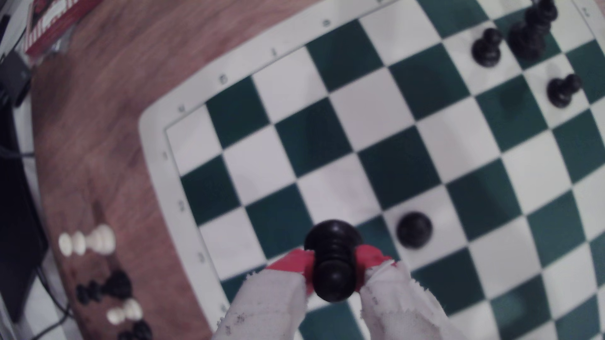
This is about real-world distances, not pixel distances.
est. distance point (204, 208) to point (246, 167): 39 millimeters
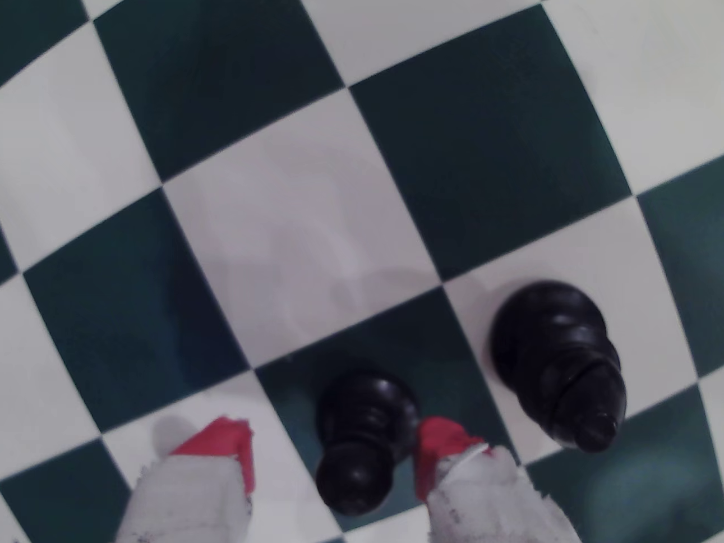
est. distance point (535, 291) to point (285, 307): 42 millimeters
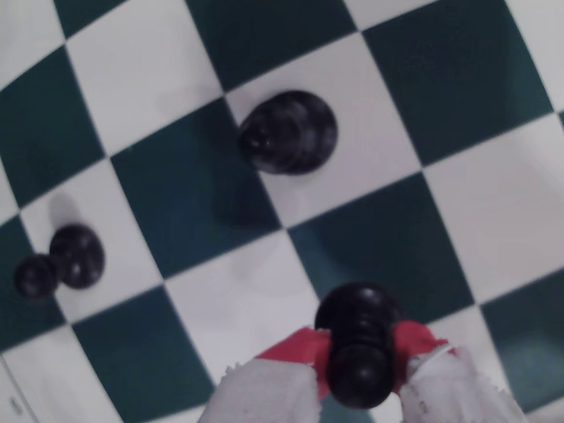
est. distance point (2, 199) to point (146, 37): 67 millimeters
